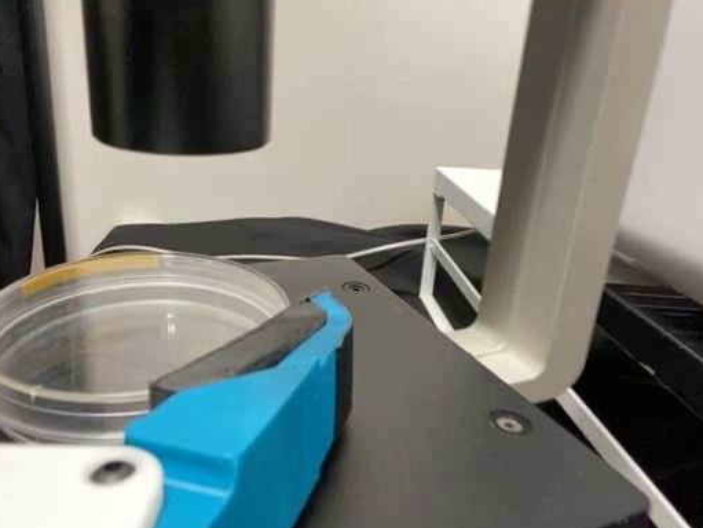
### Is the camera closer to the surface at (308, 70) than to the surface at (570, 278)? Reply YES or NO.
NO.

### Is the surface at (423, 246) further away from the camera than the surface at (648, 208)? Reply YES or NO.
YES.

### In this picture, how far from the camera is the surface at (493, 136)? (in millimetres) Leave out the unit.
930

### What's the range from the camera to the surface at (384, 11)? (in millimetres) Leave out the unit.
828

### Camera distance of the surface at (593, 237)? (in millimetres) Leave out the unit.
241

